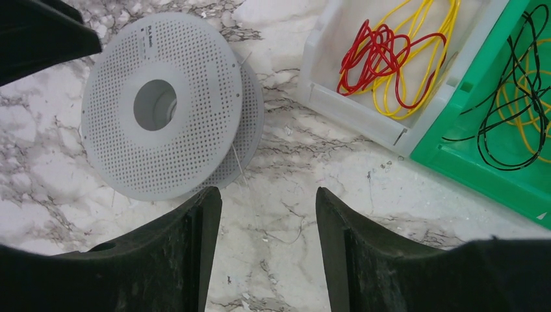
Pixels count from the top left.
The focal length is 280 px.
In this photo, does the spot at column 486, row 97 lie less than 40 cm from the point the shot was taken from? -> Yep
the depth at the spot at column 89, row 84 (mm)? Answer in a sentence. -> Along the camera's viewing axis, the spot at column 89, row 84 is 317 mm out.
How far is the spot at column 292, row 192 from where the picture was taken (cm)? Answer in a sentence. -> In this image, the depth of the spot at column 292, row 192 is roughly 31.0 cm.
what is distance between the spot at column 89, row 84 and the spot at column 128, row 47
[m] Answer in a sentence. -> The Euclidean distance from the spot at column 89, row 84 to the spot at column 128, row 47 measures 0.063 m.
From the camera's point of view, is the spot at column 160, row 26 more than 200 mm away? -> Yep
